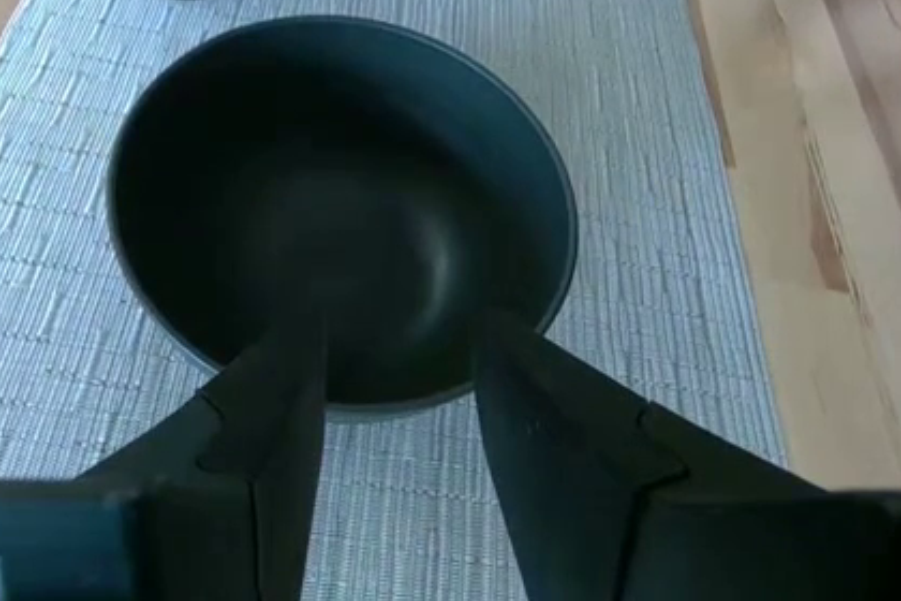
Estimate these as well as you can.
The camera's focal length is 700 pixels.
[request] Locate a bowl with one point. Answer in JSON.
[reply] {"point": [344, 220]}
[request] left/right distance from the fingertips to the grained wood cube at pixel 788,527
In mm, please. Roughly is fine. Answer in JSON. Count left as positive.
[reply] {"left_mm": null}
